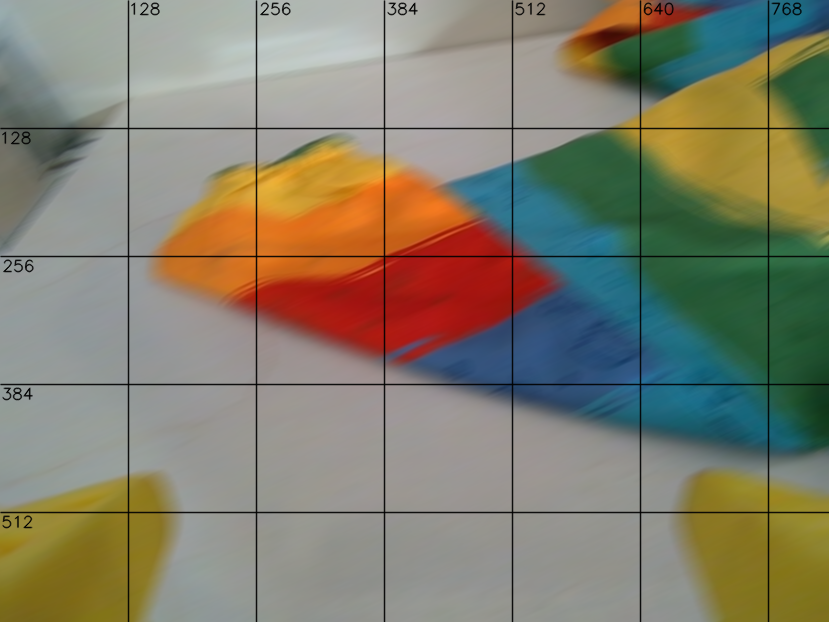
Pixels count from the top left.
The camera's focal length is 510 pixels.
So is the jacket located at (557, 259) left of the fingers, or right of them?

Right.

